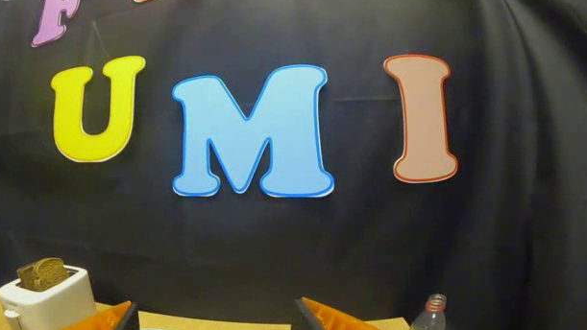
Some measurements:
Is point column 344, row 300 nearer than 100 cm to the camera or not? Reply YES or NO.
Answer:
YES
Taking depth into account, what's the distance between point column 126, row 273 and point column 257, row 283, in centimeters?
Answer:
Roughly 34 cm
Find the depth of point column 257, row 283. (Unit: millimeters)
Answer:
Roughly 651 mm
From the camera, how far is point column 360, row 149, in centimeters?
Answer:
Roughly 64 cm
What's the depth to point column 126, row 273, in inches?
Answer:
Roughly 26 in
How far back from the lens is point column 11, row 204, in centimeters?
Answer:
Roughly 65 cm
